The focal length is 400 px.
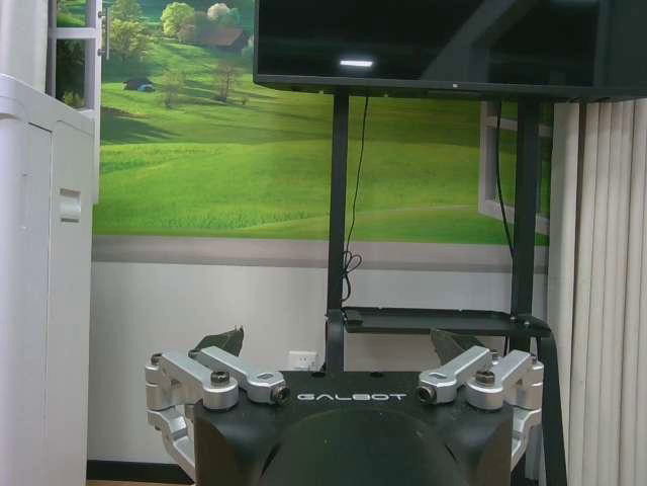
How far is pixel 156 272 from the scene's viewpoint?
47.37 inches

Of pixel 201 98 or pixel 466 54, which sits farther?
pixel 201 98

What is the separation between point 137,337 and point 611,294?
1.35m

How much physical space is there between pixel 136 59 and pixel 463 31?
932 millimetres

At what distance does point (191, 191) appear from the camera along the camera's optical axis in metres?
1.19

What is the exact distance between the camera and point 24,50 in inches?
42.17

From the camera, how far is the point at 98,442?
1.23 metres

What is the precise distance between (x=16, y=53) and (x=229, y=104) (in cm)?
56.8

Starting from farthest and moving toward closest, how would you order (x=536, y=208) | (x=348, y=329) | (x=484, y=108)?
(x=484, y=108), (x=536, y=208), (x=348, y=329)

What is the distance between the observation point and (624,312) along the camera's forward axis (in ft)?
3.39

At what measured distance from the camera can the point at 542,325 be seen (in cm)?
93.5

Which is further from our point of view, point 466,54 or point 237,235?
point 237,235

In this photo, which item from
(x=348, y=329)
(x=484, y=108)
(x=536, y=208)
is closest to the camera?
(x=348, y=329)

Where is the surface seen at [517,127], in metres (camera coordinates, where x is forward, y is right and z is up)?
(1.160, 0.587, 0.354)

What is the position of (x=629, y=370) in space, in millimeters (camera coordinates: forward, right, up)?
(1029, 817, -323)

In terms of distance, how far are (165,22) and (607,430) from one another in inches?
66.57

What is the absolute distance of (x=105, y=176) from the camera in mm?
1198

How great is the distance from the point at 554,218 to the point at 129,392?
53.53 inches

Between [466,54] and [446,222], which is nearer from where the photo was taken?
[466,54]

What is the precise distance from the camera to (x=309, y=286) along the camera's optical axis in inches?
46.90

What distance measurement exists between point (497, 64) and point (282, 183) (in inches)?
25.18

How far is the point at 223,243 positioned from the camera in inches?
47.03

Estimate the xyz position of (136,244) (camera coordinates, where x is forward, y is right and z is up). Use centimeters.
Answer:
(120.2, -55.4, 0.7)
